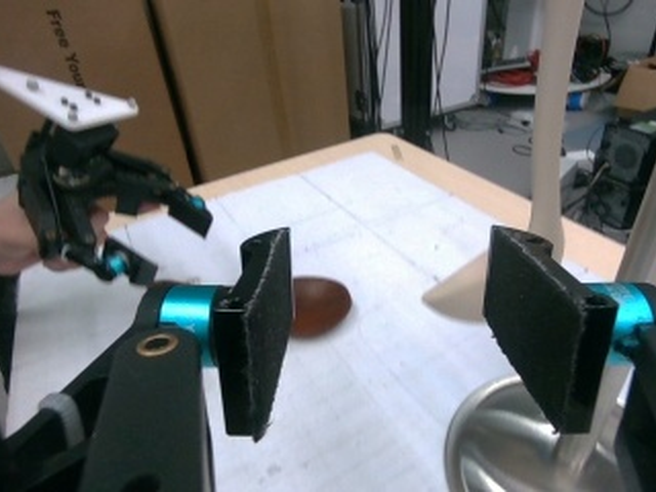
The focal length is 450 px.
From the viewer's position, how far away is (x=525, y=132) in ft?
8.175

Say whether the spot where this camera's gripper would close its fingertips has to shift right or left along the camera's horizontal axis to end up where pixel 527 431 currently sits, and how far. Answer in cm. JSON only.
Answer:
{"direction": "right", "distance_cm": 11.8}

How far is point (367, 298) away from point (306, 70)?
5.967ft

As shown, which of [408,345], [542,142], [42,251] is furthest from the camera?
[408,345]

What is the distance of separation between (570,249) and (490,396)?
0.223 m

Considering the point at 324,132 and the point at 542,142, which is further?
the point at 324,132

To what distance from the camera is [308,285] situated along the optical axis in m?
0.434

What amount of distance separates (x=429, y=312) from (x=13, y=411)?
354mm

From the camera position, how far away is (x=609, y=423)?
281 mm

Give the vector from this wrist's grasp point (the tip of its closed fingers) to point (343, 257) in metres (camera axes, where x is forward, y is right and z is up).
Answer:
(0.377, 0.004, -0.004)

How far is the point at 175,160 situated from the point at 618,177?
5.868ft

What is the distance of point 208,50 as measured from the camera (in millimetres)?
1797

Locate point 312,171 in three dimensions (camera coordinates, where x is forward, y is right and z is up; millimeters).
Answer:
(685, -23, 115)

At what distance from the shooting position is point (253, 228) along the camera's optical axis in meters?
0.563

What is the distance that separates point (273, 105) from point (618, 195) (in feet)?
4.742

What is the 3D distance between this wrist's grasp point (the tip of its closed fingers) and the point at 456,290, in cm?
13.5

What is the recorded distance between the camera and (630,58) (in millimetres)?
3002

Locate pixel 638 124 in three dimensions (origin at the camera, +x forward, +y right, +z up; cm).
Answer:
(145.9, 105.2, 41.3)

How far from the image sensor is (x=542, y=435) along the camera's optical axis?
28.2 centimetres

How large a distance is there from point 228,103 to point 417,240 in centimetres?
163.8

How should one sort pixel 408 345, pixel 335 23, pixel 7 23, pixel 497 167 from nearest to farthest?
1. pixel 408 345
2. pixel 7 23
3. pixel 335 23
4. pixel 497 167

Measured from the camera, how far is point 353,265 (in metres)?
0.474

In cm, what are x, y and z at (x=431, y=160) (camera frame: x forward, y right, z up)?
(71.6, 16.8, 13.8)

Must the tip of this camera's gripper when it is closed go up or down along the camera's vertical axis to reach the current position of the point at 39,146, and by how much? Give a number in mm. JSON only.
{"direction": "up", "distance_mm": 81}

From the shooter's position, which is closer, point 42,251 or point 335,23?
point 42,251

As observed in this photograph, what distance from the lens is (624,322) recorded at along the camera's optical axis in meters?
0.071

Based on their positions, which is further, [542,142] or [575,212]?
[575,212]
